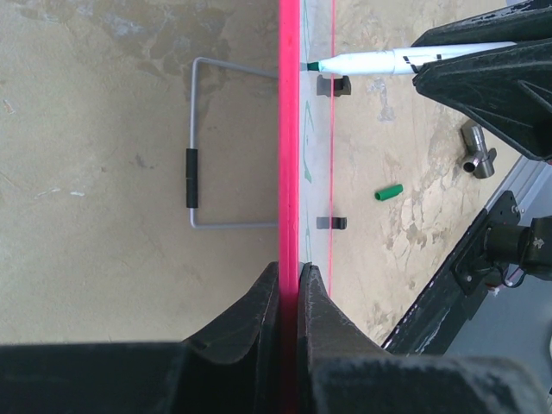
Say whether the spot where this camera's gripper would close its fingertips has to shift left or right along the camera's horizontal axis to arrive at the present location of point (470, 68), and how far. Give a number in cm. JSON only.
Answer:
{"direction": "right", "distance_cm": 6.4}

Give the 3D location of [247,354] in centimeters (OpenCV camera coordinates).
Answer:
(-0.5, 2.5, 6.4)

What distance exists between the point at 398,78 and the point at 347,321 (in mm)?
453

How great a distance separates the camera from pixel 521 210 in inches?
25.21

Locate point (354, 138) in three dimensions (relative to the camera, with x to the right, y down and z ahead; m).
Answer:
(0.096, -0.082, 0.439)

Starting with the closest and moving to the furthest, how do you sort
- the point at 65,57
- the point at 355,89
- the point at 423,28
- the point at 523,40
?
the point at 523,40, the point at 65,57, the point at 355,89, the point at 423,28

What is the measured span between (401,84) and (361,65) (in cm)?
37.0

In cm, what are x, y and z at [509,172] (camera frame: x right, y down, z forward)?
(41.7, -6.3, 62.1)

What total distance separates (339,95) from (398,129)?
109 millimetres

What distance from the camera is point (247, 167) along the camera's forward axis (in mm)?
372

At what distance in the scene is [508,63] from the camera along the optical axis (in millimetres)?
125

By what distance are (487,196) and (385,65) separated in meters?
0.554

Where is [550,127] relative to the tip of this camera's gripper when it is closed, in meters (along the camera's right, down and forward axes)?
(0.115, -0.061, 0.005)

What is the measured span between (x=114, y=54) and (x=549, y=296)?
0.881 meters

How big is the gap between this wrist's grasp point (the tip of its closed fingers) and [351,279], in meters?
0.323

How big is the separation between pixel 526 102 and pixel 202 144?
10.52 inches

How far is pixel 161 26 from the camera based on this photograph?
0.324 m

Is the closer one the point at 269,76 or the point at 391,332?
the point at 269,76

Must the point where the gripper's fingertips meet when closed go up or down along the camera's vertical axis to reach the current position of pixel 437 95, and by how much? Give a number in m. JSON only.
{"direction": "up", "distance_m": 0.071}

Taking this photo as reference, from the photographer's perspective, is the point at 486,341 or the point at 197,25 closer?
the point at 197,25

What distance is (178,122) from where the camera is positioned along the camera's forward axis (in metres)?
0.337

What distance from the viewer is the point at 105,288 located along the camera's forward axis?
1.042 ft

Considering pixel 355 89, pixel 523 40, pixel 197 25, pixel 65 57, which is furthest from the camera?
pixel 355 89

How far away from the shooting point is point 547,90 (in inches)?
5.37

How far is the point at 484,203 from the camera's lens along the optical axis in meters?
0.588

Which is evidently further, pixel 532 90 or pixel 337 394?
pixel 532 90

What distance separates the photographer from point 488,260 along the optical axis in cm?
57.5
